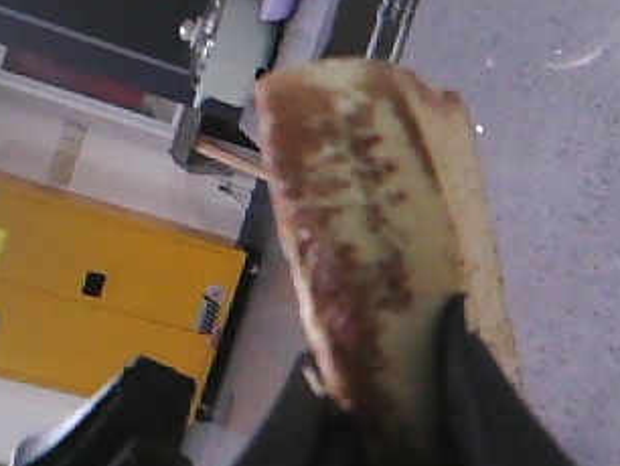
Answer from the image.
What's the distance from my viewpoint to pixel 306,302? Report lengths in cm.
10.7
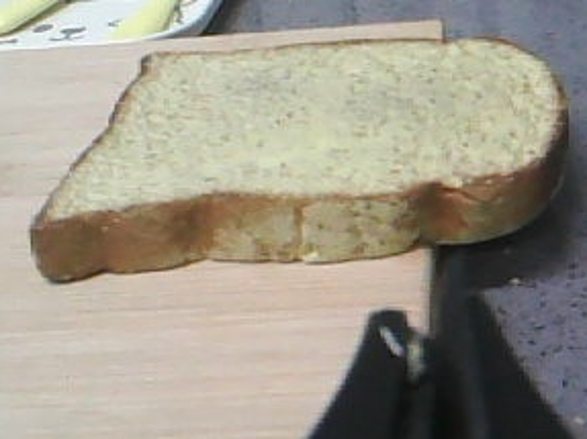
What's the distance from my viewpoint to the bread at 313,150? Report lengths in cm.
28.4
